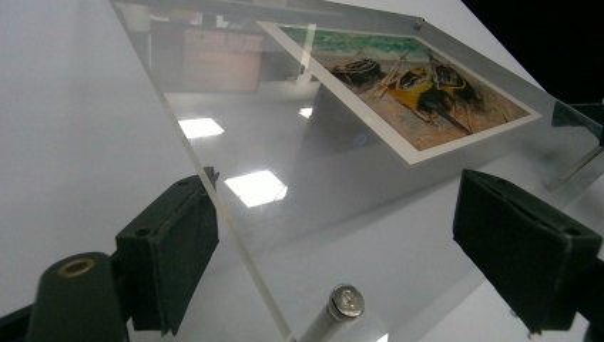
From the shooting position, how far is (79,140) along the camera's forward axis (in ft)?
0.428

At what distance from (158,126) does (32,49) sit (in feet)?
0.218

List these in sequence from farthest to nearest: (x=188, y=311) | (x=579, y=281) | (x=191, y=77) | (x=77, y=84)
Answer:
(x=191, y=77), (x=77, y=84), (x=188, y=311), (x=579, y=281)

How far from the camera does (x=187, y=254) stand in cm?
7.5

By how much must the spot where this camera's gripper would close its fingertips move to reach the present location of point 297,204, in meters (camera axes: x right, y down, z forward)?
(-0.012, 0.010, 0.047)

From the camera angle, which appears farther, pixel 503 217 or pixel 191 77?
pixel 191 77

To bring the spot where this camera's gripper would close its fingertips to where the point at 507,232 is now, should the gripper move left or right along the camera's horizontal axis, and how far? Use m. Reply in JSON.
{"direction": "right", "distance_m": 0.039}

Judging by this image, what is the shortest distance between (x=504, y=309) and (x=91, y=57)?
0.880ft

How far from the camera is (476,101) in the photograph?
0.679 feet

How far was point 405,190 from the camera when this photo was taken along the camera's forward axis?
0.203 metres

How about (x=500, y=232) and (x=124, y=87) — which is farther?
(x=124, y=87)

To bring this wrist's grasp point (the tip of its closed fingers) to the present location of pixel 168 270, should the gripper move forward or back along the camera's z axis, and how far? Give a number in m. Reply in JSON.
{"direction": "back", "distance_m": 0.047}

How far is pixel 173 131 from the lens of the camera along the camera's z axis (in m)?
0.152

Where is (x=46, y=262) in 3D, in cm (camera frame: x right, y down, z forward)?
(-8.7, 3.1, 10.4)

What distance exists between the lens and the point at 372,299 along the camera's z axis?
149mm

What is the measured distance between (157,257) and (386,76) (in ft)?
0.551

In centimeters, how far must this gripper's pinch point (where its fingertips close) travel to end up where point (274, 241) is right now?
4.5

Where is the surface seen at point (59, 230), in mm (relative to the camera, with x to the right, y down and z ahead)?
(-88, 21, 110)

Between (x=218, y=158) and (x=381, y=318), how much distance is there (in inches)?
4.32

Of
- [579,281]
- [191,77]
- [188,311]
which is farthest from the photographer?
[191,77]

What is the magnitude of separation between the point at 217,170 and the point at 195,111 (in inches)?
1.46

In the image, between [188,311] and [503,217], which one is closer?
[503,217]

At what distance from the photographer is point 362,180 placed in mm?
191

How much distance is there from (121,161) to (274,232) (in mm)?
74

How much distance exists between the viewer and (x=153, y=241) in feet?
0.199

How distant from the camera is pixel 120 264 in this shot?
2.47 inches

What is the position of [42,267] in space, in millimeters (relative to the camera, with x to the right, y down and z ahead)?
(-87, 32, 103)
